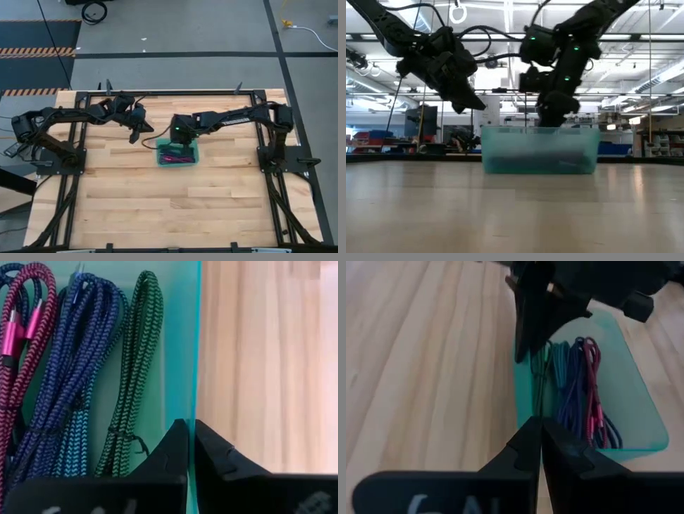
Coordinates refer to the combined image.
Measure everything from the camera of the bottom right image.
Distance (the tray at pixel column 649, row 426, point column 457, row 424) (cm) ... 23.8
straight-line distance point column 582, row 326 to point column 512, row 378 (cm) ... 17.4
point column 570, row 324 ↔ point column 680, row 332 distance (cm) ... 24.9
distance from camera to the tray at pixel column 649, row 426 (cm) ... 28.5
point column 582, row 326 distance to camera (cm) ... 37.4
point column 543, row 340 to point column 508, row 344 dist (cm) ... 9.4
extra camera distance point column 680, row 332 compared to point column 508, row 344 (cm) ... 12.5
